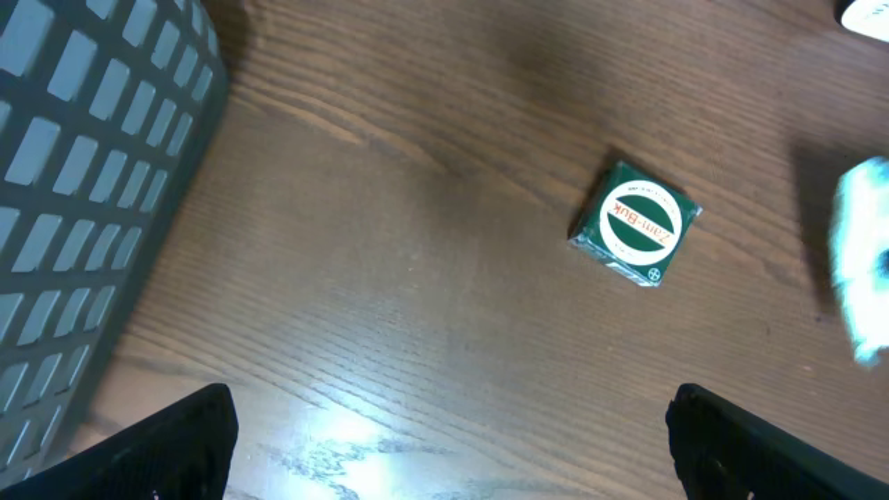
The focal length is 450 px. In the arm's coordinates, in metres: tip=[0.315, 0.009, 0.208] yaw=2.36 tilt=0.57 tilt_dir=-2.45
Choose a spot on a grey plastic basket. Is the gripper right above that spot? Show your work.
Grey plastic basket: at (115, 82)
Going straight down, the gripper lands at: (426, 333)
Error right in the image ≈ -0.141 m
Error up in the image ≈ 0.118 m
Image right, in the arm's axes = (cos(yaw), sin(yaw)) = (cos(2.36), sin(2.36)) = (-0.710, 0.704)
Image up, in the arm's axes = (-sin(yaw), cos(yaw)) = (-0.704, -0.710)
Move = error right × image right + error up × image up = -0.141 × (-0.710, 0.704) + 0.118 × (-0.704, -0.710) = (0.017, -0.183) m
Goal = tip + move = (0.315, 0.009) + (0.017, -0.183) = (0.332, -0.174) m
Length of the move = √(0.017² + (-0.183)²) = 0.184 m
Lined up (within 0.02 m)? 0.184 ≥ 0.02, so no
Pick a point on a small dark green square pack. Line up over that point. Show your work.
Small dark green square pack: at (641, 215)
Going straight down, the gripper lands at: (426, 333)
Error right in the image ≈ 0.141 m
Error up in the image ≈ 0.079 m
Image right, in the arm's axes = (cos(yaw), sin(yaw)) = (cos(2.36), sin(2.36)) = (-0.710, 0.704)
Image up, in the arm's axes = (-sin(yaw), cos(yaw)) = (-0.704, -0.710)
Move = error right × image right + error up × image up = 0.141 × (-0.710, 0.704) + 0.079 × (-0.704, -0.710) = (-0.156, 0.043) m
Goal = tip + move = (0.315, 0.009) + (-0.156, 0.043) = (0.159, 0.052) m
Length of the move = √((-0.156)² + 0.043²) = 0.162 m
Lined up already (within 0.02 m)? 0.162 ≥ 0.02, so no
